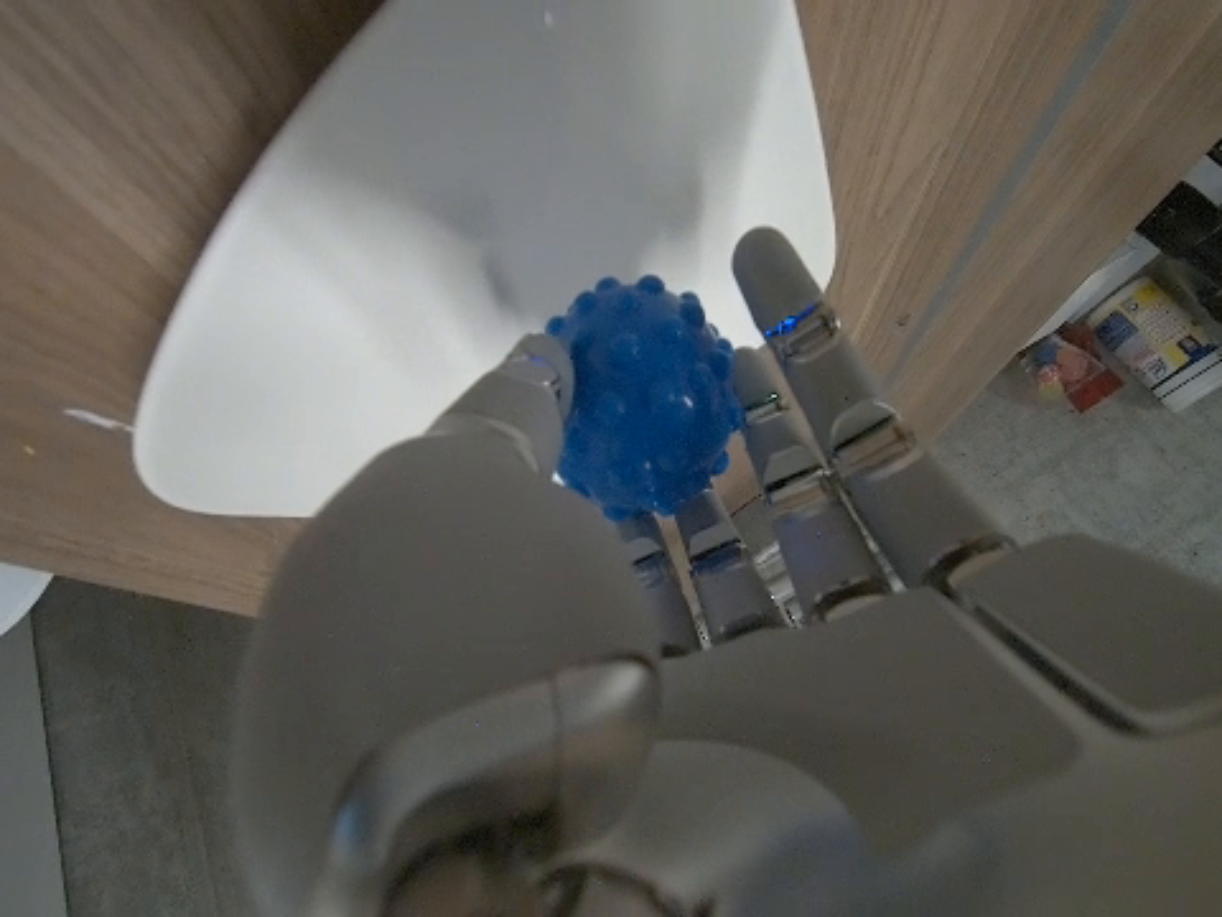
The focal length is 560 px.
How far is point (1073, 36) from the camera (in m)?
0.240
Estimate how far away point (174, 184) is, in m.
0.122
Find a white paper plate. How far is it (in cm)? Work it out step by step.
Pixel: (474, 230)
Opposite edges: (166, 329), (810, 81)
Size in pixels = √((810 - 166)² + (329 - 81)²) = 690 px
Actual size ≈ 17.7 cm
Distance from the camera = focal length × actual size / size in pixels = 560 × 17.7 / 690 = 14.4 cm
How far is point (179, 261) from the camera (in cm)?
13.5
